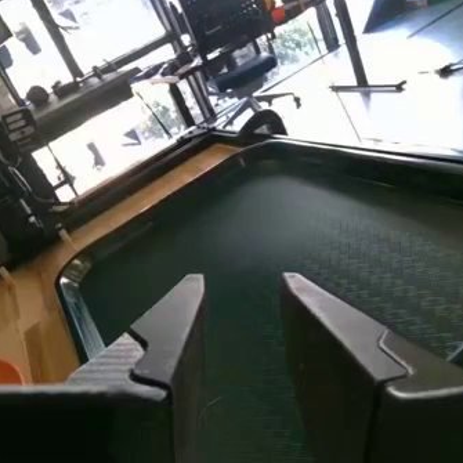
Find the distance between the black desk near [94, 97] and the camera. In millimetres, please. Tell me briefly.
Seen from the camera, the black desk near [94, 97] lies at a depth of 1188 mm.
